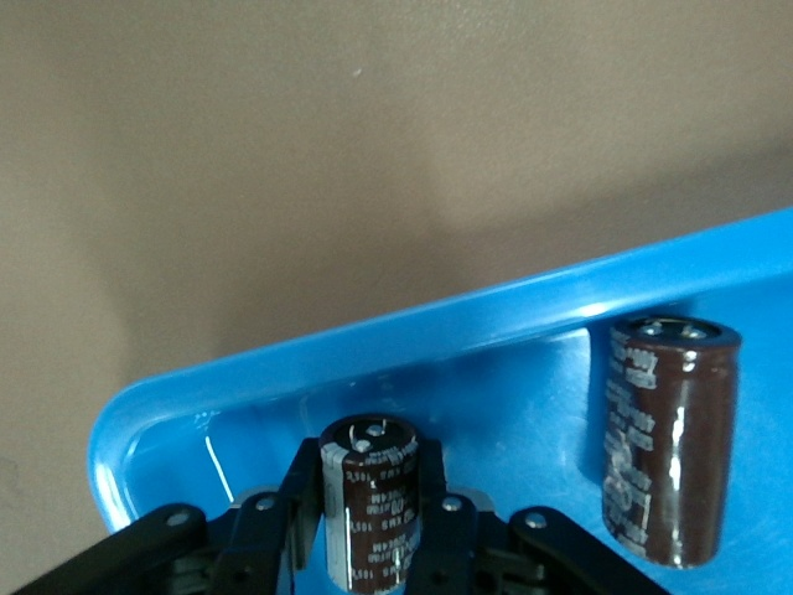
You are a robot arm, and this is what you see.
viewer distance to the spare capacitor near (670,434) (cm) = 12.0
viewer distance to the upright electrolytic capacitor near (367,497) (cm) = 13.0
the spare capacitor near (670,434) size along longest axis (cm) = 6.7
